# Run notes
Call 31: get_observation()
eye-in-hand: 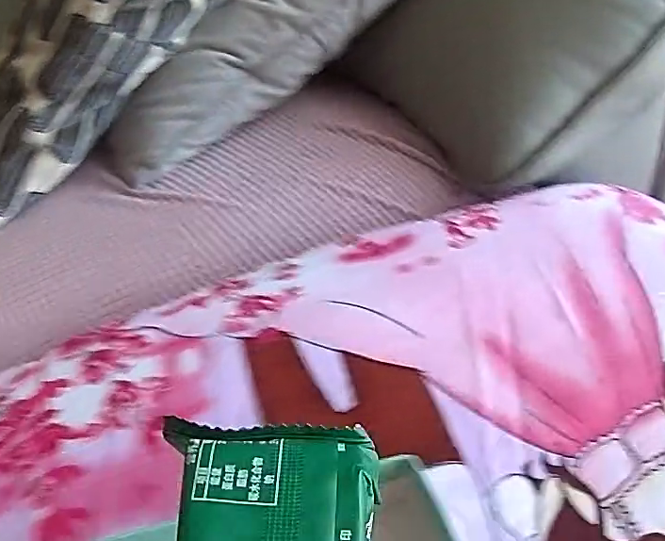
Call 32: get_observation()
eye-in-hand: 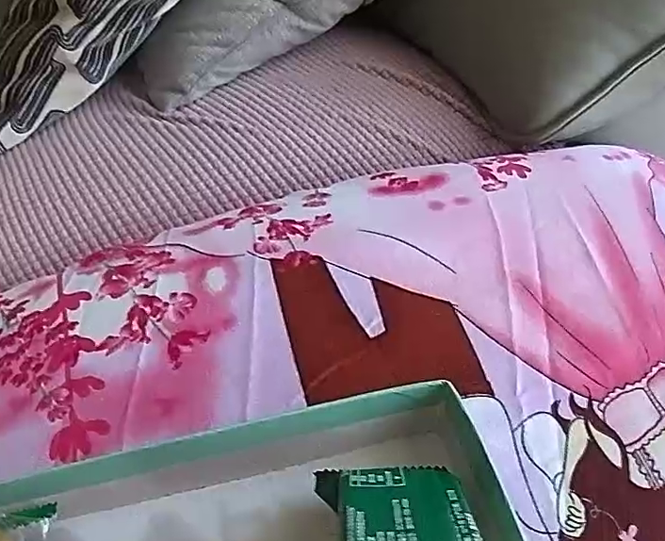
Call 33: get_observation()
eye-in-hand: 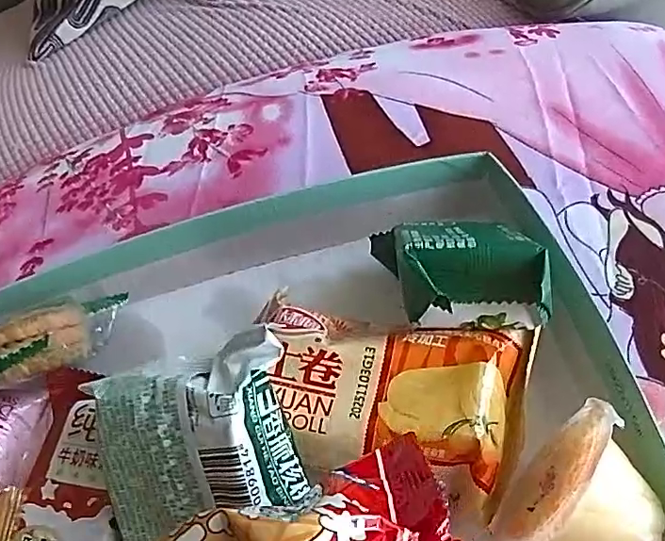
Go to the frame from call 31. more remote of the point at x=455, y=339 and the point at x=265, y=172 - The point at x=265, y=172
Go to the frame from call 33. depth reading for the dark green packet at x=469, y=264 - 167 mm
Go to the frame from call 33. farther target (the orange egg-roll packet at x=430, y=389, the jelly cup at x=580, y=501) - The orange egg-roll packet
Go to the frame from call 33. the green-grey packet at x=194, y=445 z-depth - 125 mm
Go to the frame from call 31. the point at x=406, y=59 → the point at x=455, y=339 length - 268 mm
